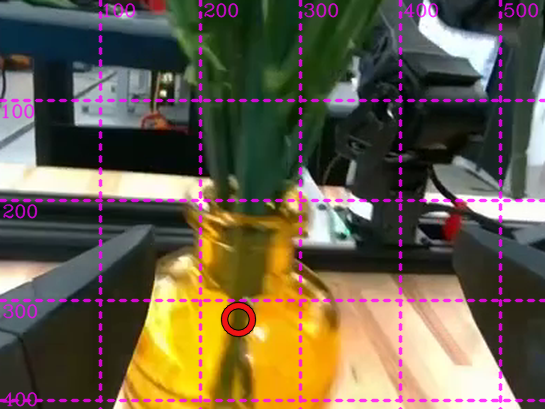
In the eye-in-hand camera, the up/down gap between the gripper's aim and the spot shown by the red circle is 0.018 m down.
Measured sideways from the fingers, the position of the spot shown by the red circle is 0.017 m left.
